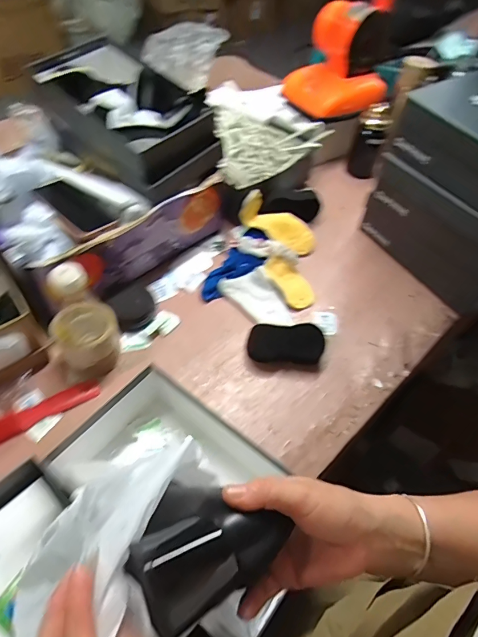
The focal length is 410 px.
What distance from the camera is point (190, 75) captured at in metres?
0.812

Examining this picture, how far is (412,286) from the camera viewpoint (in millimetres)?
816

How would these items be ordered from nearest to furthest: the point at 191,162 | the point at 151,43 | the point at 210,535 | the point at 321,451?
the point at 210,535 < the point at 321,451 < the point at 191,162 < the point at 151,43

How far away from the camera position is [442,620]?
0.838 feet

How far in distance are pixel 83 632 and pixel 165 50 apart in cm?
96.6

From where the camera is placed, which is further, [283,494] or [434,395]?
[434,395]

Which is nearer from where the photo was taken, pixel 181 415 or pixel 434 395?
pixel 181 415

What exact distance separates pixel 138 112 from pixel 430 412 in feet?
3.310

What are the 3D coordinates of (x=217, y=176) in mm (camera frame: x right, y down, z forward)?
(-41, -266, 765)

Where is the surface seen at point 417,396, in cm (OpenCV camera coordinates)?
(47.9, 20.9, 109.4)

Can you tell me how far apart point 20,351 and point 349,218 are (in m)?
0.821

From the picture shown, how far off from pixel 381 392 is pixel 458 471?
0.744 metres

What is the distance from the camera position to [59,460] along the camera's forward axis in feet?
1.587

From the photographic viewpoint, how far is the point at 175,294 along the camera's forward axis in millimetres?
749

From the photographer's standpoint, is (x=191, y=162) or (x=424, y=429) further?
(x=424, y=429)

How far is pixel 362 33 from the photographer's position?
89.4cm

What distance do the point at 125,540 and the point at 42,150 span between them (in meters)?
0.727

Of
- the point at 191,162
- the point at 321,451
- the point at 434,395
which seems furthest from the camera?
the point at 434,395

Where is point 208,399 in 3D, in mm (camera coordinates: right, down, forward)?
(-47, 126, 633)

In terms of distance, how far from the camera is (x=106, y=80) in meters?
0.752

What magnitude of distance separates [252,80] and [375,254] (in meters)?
0.867

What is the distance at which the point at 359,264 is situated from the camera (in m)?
0.880

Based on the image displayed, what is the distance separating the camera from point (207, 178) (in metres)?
0.754
